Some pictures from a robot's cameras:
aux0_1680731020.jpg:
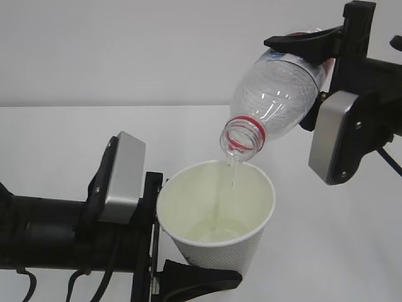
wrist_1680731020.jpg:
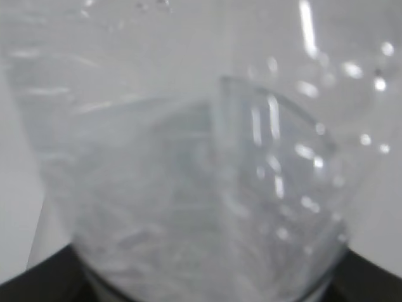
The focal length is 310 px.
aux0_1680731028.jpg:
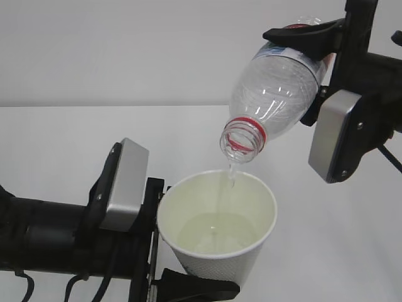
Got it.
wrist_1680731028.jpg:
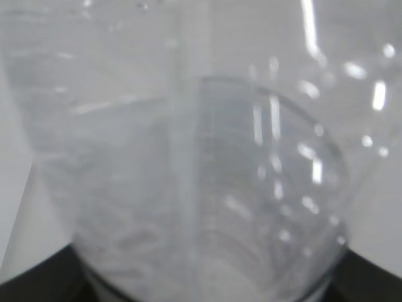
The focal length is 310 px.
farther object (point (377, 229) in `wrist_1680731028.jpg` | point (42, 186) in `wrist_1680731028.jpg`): Point (42, 186) in `wrist_1680731028.jpg`
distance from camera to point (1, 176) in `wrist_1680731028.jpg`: 42.8 cm
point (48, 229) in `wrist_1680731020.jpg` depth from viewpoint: 47.5 cm
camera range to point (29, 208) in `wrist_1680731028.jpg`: 47.7 cm
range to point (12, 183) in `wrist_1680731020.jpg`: 41.9 cm
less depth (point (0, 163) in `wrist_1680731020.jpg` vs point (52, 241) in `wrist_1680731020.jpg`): Point (0, 163) in `wrist_1680731020.jpg`
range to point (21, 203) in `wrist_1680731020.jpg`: 43.6 cm
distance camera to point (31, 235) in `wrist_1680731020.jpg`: 45.8 cm
